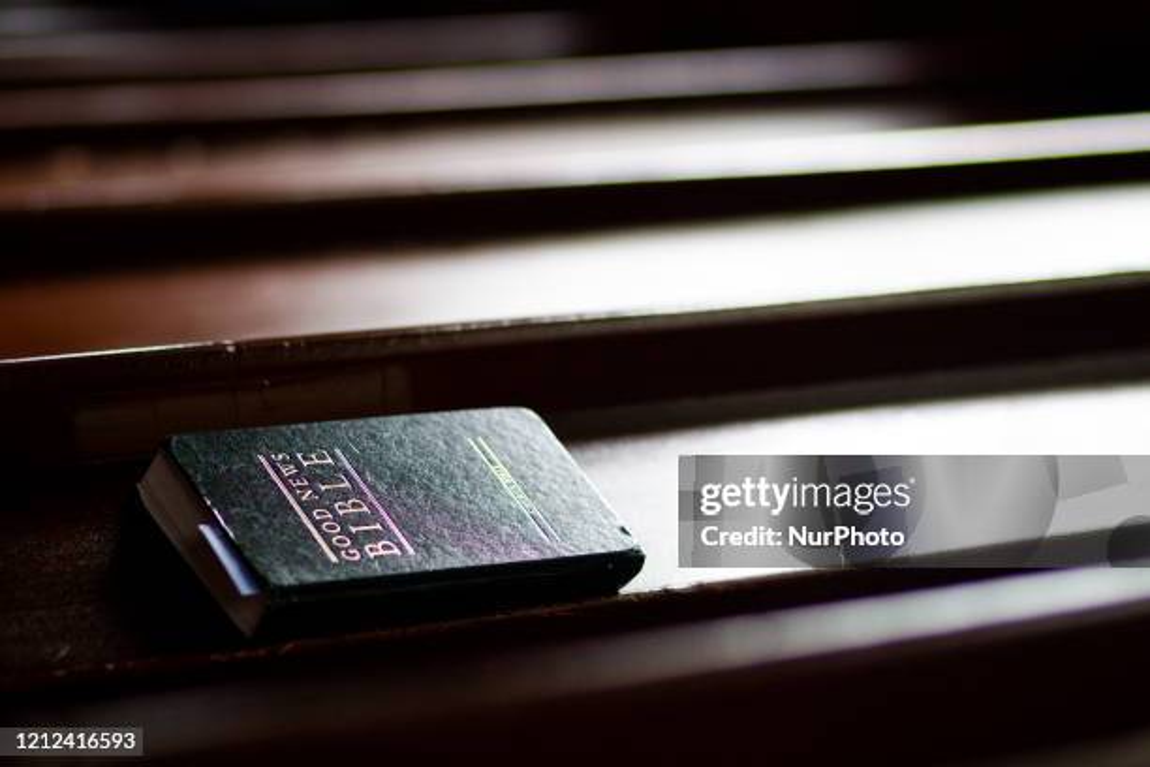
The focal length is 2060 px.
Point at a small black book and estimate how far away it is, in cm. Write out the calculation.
Pixel: (384, 514)
Opposite edges: (143, 502), (617, 517)
Span in pixels = sqrt((617 - 143)**2 + (517 - 502)**2) = 474 px
Real span ~ 19.0 cm
Depth = focal length * real span / span in pixels = 2060 * 19.0 / 474 = 82.6 cm
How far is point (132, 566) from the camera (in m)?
0.850
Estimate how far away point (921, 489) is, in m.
0.954
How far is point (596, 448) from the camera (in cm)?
103.0
